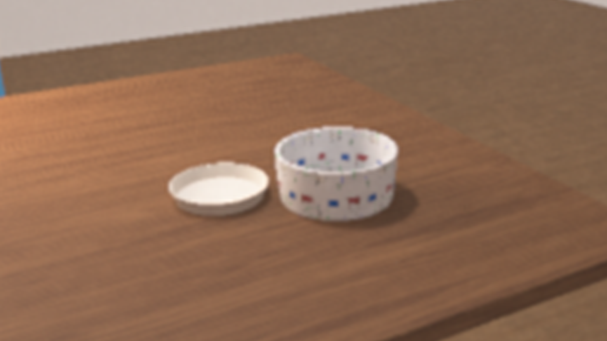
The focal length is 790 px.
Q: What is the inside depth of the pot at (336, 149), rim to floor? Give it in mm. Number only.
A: 69
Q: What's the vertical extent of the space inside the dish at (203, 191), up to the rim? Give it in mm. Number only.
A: 20
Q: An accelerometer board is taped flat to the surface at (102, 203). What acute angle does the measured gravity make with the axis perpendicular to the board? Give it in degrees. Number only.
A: 0
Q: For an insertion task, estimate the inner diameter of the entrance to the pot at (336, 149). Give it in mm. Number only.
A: 167
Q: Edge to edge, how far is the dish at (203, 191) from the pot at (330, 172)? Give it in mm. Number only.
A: 17
